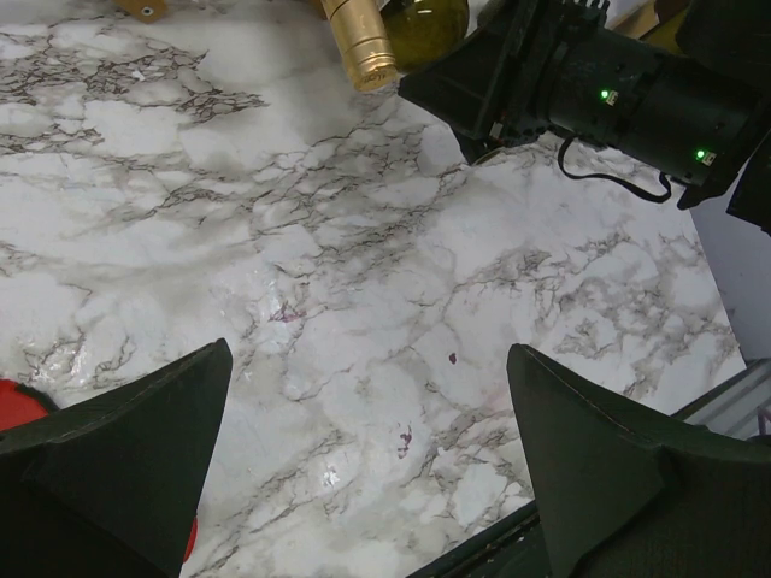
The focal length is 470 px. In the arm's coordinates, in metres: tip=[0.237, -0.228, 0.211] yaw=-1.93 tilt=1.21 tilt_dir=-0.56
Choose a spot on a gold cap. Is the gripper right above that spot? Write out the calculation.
Gold cap: at (354, 18)
Going straight down, the gripper lands at: (239, 396)
Offset right in the picture ≈ 0.013 m
Offset up in the picture ≈ 0.189 m
Picture right, in the arm's axes = (cos(yaw), sin(yaw)) = (cos(-1.93), sin(-1.93)) = (-0.352, -0.936)
Picture up, in the arm's axes = (-sin(yaw), cos(yaw)) = (0.936, -0.352)
Move = offset right × picture right + offset up × picture up = 0.013 × (-0.352, -0.936) + 0.189 × (0.936, -0.352) = (0.172, -0.079) m
Target = tip + move = (0.237, -0.228) + (0.172, -0.079) = (0.409, -0.307) m
Distance to move = √(0.172² + (-0.079)²) = 0.189 m
Lined up (within 0.02 m)? 0.189 ≥ 0.02, so no
